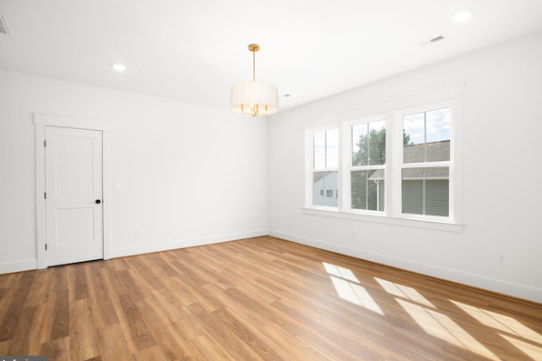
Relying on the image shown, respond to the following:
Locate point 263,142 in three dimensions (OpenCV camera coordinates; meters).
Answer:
(-0.17, -0.90, 6.46)

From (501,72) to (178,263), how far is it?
4960 millimetres

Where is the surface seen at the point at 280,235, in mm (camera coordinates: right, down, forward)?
(206, 1253, 6134)

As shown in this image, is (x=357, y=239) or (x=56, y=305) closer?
(x=56, y=305)

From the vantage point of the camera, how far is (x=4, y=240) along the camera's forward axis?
12.6ft

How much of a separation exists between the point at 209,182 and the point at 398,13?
4.30 m

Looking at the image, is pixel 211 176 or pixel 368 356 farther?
pixel 211 176

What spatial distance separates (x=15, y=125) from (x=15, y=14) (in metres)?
1.98

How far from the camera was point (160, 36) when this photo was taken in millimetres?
2992

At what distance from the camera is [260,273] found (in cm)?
380

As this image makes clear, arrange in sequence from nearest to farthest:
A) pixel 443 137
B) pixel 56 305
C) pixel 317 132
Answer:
pixel 56 305
pixel 443 137
pixel 317 132

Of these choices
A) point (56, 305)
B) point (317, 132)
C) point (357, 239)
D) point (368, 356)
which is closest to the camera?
point (368, 356)

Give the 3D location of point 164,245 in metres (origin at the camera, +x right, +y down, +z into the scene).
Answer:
(-1.98, 1.22, 5.10)

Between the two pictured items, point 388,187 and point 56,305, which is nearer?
point 56,305

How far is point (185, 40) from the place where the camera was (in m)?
3.06

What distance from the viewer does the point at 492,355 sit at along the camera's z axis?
77.4 inches

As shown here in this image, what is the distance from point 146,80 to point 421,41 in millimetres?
3829

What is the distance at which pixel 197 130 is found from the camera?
554cm

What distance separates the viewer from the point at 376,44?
3.13 metres

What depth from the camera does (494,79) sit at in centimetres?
311

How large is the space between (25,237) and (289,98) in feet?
15.4

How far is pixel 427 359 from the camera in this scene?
1.92 meters

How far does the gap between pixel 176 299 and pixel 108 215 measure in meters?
2.44
